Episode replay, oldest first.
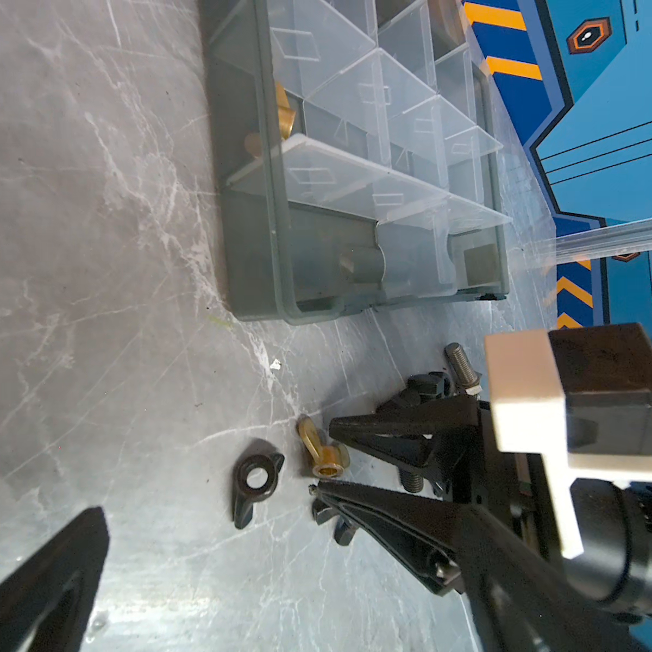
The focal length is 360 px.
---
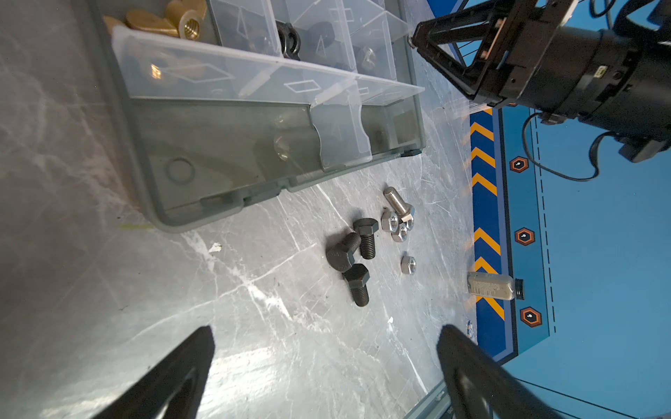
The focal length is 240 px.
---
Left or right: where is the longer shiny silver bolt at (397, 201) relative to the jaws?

right

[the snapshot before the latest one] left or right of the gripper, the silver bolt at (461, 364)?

right

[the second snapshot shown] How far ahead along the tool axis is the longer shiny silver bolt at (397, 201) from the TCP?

8.7 inches

